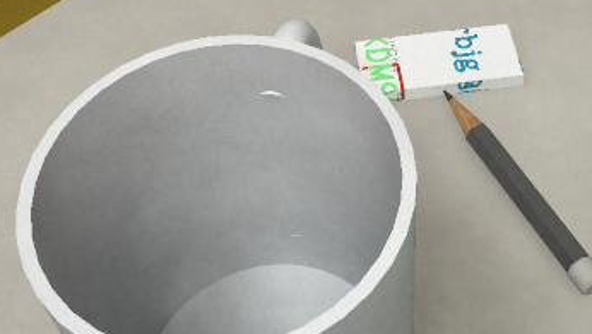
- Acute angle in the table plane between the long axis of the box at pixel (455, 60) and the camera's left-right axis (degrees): 5
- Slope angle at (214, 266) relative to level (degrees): 90
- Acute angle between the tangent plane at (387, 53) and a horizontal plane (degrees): 0
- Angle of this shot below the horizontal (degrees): 54
